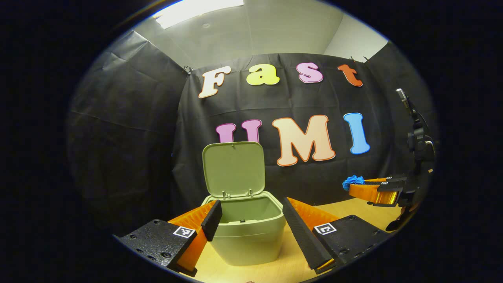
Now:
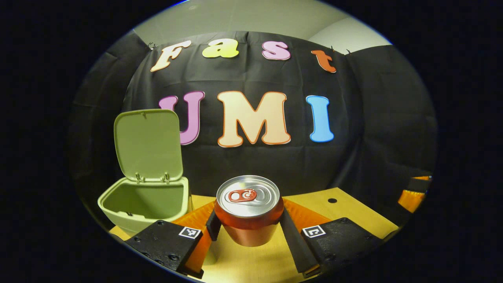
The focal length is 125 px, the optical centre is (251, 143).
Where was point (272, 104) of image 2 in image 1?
[317, 126]
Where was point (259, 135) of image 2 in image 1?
[310, 154]
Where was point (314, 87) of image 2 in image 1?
[348, 104]
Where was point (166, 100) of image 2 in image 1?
[224, 127]
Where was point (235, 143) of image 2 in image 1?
[292, 162]
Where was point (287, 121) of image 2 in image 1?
[331, 140]
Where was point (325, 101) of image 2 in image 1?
[359, 117]
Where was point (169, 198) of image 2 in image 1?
[248, 209]
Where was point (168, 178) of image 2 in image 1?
[252, 193]
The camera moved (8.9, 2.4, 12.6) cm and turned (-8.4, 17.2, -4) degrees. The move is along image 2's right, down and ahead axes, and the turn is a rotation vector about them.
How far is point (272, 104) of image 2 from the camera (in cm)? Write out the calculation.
Same point in image 1: (317, 126)
Lens distortion: too large to triangulate
Estimated depth ≈ 57.5 cm
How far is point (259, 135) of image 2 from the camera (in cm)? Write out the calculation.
Same point in image 1: (310, 154)
Lens distortion: too large to triangulate
Estimated depth ≈ 58.5 cm
